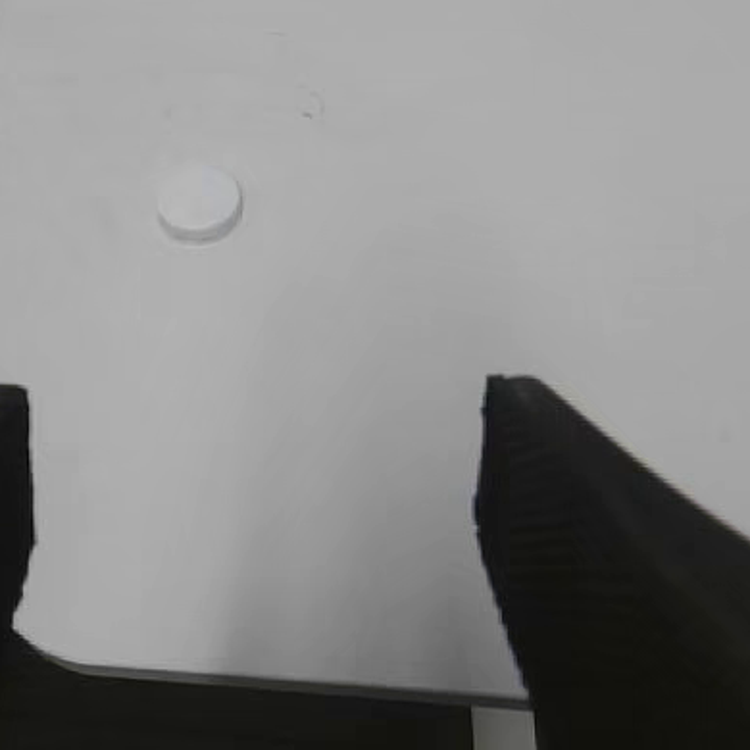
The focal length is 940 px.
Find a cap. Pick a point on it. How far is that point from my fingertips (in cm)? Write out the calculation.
Where the fingertips would meet: at (258, 451), depth ~ 12.1 cm
Cap: at (199, 202), depth ~ 43.3 cm
Ahead = object depth - fingertip depth = 43.3 - 12.1 = 31.2 cm
Right of the fingertips ~ -3.1 cm
Down from the fingertips ~ -4.9 cm
Distance = sqrt(ahead**2 + right**2 + down**2) = sqrt(31.2**2 + (-3.1)**2 + (-4.9)**2) = 31.7 cm
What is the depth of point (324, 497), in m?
0.35
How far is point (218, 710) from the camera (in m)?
0.34
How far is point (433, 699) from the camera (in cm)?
31.8
